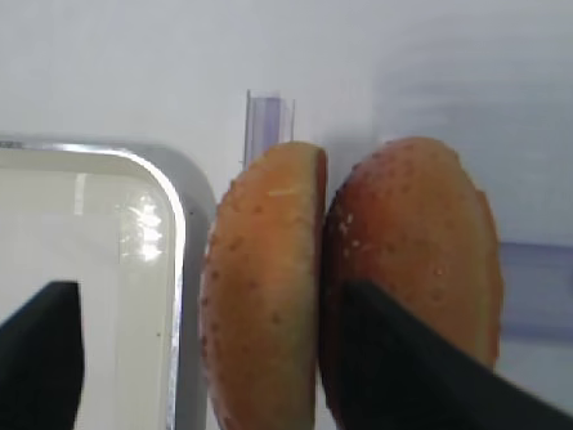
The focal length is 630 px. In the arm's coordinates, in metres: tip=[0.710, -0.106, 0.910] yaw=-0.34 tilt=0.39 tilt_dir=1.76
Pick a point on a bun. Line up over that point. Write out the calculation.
Bun: at (260, 276)
Where the gripper would land: (222, 304)
Error right in the picture ≈ 0.008 m
Error up in the picture ≈ 0.006 m
Picture right, in the arm's axes = (cos(yaw), sin(yaw)) = (cos(-0.34), sin(-0.34)) = (0.943, -0.333)
Picture up, in the arm's axes = (-sin(yaw), cos(yaw)) = (0.333, 0.943)
Move = error right × picture right + error up × picture up = 0.008 × (0.943, -0.333) + 0.006 × (0.333, 0.943) = (0.010, 0.003) m
Target = tip + move = (0.710, -0.106) + (0.010, 0.003) = (0.720, -0.103) m
Length of the move = √(0.010² + 0.003²) = 0.010 m
Lined up already (within 0.02 m)? 0.010 < 0.02, so yes
